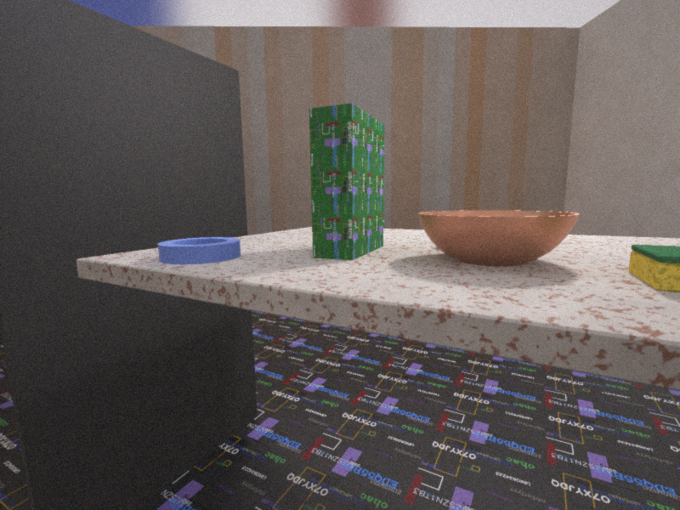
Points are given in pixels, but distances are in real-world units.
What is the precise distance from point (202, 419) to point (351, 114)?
3.506 ft

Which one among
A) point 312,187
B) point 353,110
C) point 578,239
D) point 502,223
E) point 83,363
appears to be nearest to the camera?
point 502,223

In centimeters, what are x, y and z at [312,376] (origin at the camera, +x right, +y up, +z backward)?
(-12.9, -56.8, -164.8)

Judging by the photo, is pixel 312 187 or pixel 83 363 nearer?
pixel 312 187

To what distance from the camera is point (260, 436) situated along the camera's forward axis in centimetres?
123.9

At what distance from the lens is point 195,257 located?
0.469 meters

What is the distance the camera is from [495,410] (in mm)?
1375

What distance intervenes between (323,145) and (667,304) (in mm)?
388

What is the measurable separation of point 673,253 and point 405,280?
9.42 inches

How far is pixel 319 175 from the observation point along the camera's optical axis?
0.484 m

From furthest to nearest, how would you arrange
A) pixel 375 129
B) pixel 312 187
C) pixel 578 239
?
pixel 578 239, pixel 375 129, pixel 312 187

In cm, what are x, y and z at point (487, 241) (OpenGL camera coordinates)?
(16.3, 1.5, -39.2)

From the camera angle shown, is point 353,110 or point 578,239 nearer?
point 353,110

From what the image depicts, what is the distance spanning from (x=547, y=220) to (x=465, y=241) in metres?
0.085

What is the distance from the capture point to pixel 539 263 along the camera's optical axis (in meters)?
0.449

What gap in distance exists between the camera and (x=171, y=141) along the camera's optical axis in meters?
0.963

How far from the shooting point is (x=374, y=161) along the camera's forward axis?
0.548 metres

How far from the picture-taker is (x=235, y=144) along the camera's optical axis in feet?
3.815

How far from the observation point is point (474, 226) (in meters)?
0.389

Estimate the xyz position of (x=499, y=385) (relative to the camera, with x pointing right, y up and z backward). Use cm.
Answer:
(70.0, -57.3, -155.4)

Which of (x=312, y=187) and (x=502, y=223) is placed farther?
(x=312, y=187)

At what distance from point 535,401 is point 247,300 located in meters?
1.487

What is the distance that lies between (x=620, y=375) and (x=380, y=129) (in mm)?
457
